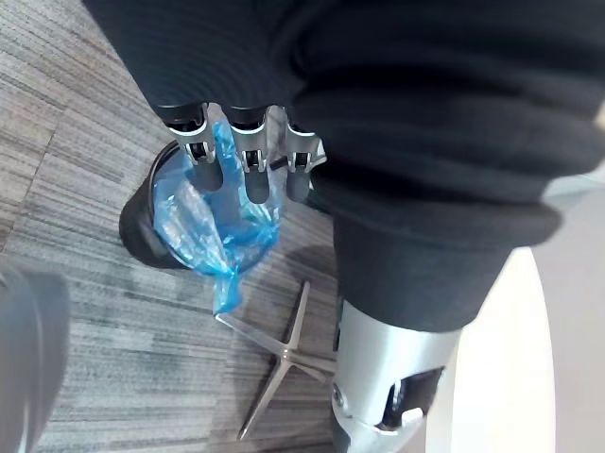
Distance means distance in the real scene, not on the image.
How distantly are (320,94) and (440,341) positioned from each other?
73mm

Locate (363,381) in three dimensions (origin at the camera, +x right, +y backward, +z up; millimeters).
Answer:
(17, -93, -48)

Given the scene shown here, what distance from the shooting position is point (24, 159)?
52.4 cm

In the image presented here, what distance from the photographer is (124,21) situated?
0.214ft

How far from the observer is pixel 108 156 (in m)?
0.60

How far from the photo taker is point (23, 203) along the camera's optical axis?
1.705ft

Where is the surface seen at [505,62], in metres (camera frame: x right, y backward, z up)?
(0.033, -0.049, 0.030)

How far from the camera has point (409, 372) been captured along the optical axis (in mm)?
86

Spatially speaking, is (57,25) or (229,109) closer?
(229,109)

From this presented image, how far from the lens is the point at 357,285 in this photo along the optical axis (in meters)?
0.08

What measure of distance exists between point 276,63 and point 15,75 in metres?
0.75

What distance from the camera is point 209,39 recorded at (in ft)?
0.21

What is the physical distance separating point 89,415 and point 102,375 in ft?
0.26

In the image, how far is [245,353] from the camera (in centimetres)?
78.1

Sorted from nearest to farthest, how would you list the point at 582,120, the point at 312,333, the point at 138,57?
the point at 582,120
the point at 138,57
the point at 312,333

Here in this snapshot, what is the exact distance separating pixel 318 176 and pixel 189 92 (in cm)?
5.0

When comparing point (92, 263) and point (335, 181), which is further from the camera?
point (92, 263)

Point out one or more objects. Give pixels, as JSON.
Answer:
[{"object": "blue bag", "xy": [203, 222]}]
